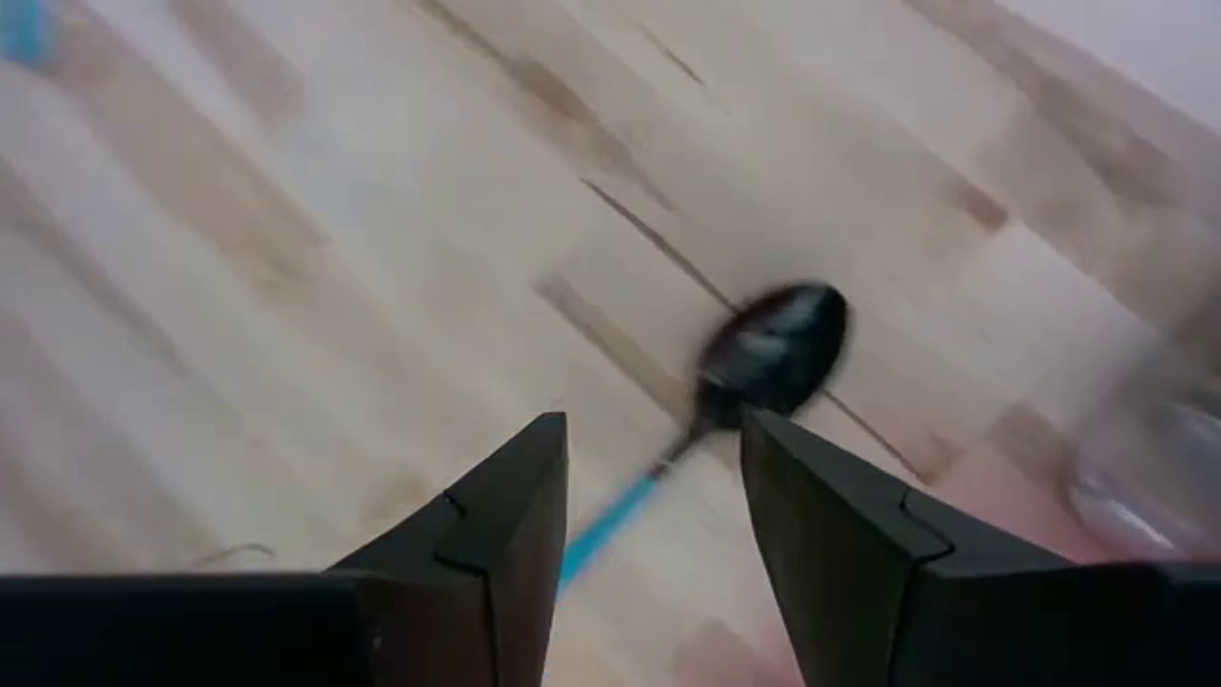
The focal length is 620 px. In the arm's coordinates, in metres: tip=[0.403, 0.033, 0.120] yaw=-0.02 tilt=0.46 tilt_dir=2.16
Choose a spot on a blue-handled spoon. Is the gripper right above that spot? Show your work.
Blue-handled spoon: pixel (752, 373)
Going straight down, the gripper lands at: (724, 396)
Gap right in the image ~ 0.010 m
Gap up in the image ~ 0.009 m
Image right, in the arm's axes = (cos(yaw), sin(yaw)) = (cos(-0.02), sin(-0.02)) = (1.000, -0.020)
Image up, in the arm's axes = (-sin(yaw), cos(yaw)) = (0.020, 1.000)
Move = gap right * image right + gap up * image up = 0.010 * (1.000, -0.020) + 0.009 * (0.020, 1.000) = (0.010, 0.009) m
Target = tip + move = (0.403, 0.033) + (0.010, 0.009) = (0.413, 0.042) m
Distance to move = sqrt(0.010**2 + 0.009**2) = 0.013 m
Lined up (within 0.02 m)? 0.013 < 0.02, so yes
